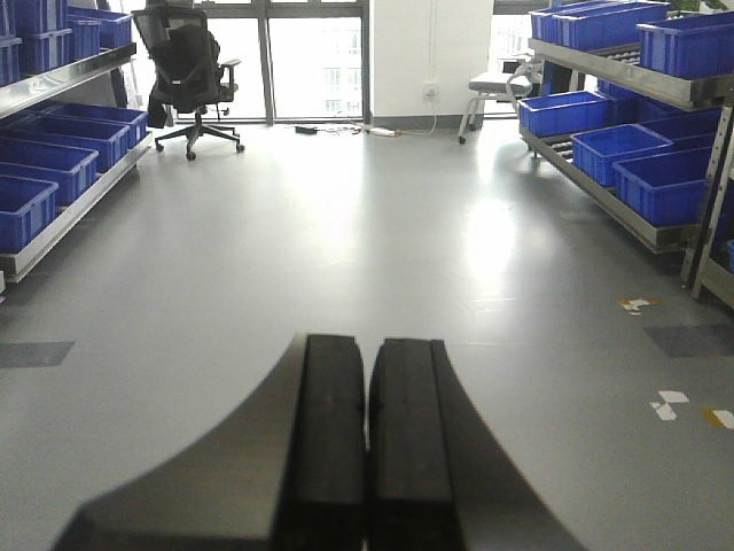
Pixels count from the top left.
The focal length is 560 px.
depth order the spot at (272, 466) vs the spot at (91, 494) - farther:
The spot at (91, 494)
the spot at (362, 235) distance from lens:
267 centimeters
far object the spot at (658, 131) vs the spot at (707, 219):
The spot at (658, 131)
